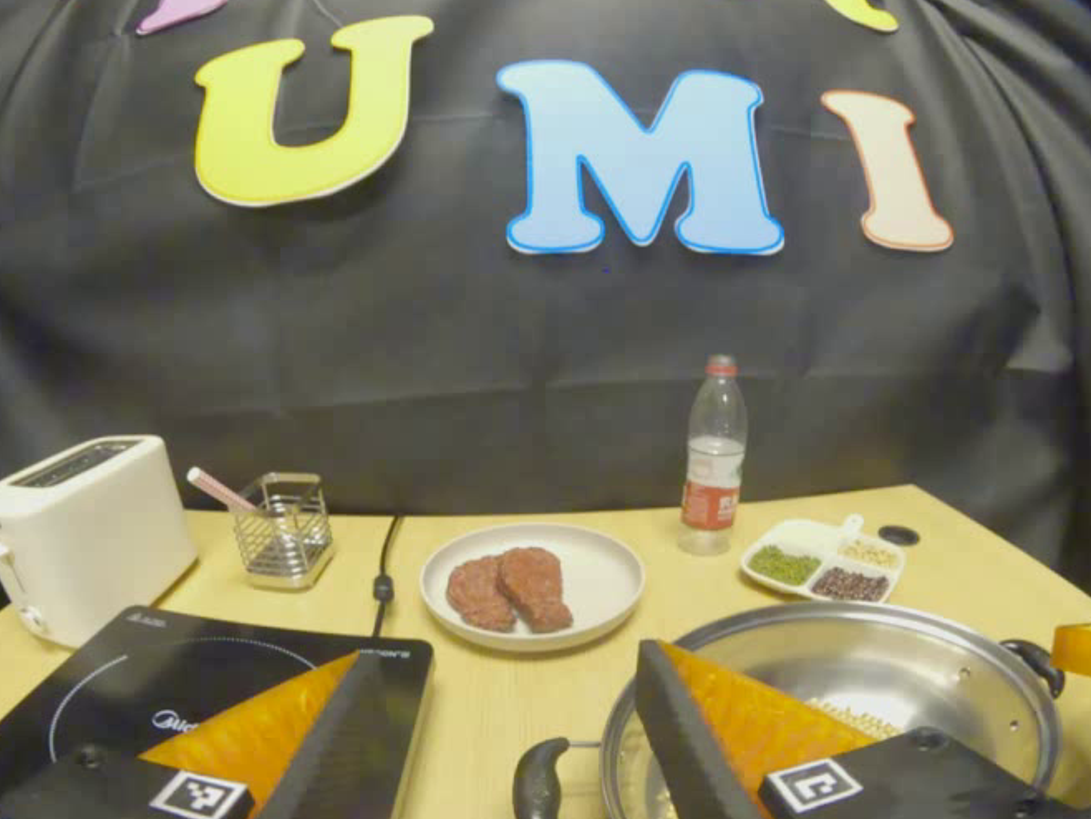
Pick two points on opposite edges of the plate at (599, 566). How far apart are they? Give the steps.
Real span: about 21.5 cm
Edge pixels: (421, 587), (642, 587)
Span in pixels = 642 - 421 = 221 px
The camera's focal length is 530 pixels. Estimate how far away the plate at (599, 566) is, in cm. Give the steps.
Distance = focal length * real span / span in pixels = 530 * 21.5 / 221 = 51.6 cm
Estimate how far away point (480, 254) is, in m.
0.61
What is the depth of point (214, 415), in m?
0.66
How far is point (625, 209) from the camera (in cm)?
58.5
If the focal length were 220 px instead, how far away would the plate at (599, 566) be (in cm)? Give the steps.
Distance = focal length * real span / span in pixels = 220 * 21.5 / 221 = 21.4 cm
